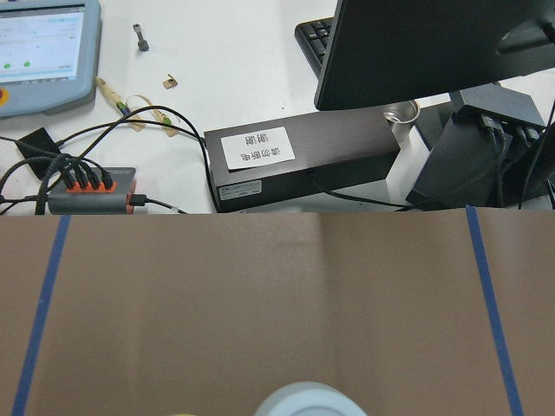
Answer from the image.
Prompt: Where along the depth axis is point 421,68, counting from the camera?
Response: ~15.3 in

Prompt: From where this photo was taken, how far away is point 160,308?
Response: ~13.9 in

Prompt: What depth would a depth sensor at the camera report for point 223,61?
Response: ~24.9 in

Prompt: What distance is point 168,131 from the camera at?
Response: ~22.2 in

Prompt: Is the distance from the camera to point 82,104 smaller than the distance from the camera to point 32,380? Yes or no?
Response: no

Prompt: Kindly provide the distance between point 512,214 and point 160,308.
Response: ~13.8 in

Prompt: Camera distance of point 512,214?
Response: ~15.8 in

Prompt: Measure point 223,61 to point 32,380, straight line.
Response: ~19.6 in

